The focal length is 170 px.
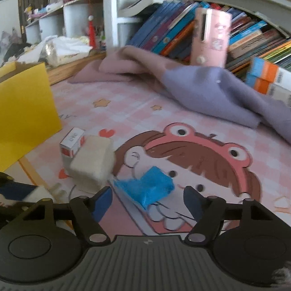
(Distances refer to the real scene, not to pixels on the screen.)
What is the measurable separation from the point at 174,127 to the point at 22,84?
0.24 metres

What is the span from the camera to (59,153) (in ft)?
0.72

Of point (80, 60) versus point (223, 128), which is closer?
point (223, 128)

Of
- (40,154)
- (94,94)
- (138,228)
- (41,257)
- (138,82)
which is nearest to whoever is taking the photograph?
(41,257)

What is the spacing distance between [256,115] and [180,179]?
199 mm

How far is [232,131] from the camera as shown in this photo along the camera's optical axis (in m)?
0.26

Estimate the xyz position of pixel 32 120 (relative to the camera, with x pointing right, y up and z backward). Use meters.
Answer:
(-0.168, 0.038, -0.206)

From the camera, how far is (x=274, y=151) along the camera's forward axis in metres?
0.22

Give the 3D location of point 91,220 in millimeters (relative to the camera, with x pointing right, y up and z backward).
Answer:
(-24, -33, -67)

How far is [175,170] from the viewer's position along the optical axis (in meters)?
0.20

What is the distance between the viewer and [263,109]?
24.3 cm

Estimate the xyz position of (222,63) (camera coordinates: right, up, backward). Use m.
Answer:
(0.175, 0.187, -0.321)

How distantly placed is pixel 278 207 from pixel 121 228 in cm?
19.0

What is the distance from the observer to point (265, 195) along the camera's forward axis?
6.57 inches

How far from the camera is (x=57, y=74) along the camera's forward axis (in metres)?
0.42

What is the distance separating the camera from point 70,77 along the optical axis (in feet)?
1.51

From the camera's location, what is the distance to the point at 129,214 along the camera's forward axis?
0.521 feet

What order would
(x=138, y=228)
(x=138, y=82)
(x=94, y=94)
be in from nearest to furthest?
1. (x=138, y=228)
2. (x=94, y=94)
3. (x=138, y=82)

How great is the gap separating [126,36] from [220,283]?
24.43 inches

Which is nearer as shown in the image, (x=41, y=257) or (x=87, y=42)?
(x=41, y=257)

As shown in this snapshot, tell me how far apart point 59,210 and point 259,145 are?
285 mm

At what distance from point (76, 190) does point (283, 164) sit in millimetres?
303

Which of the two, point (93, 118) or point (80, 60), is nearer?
point (93, 118)
